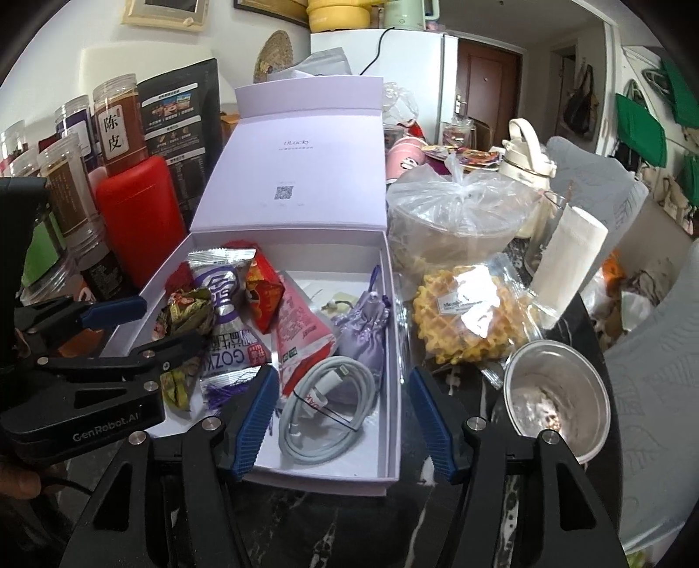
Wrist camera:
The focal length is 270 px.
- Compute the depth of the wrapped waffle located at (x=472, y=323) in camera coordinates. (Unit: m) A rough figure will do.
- 0.19 m.
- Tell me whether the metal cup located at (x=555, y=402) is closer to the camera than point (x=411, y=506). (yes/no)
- no
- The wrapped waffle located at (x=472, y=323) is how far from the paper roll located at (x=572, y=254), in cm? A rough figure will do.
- roughly 13 cm
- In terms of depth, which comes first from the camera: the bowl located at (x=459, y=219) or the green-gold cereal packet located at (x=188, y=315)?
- That's the green-gold cereal packet.
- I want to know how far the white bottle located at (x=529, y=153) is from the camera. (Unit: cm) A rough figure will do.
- I'd say 27 cm.
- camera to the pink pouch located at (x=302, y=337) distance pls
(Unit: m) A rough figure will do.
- About 0.19 m from the camera.
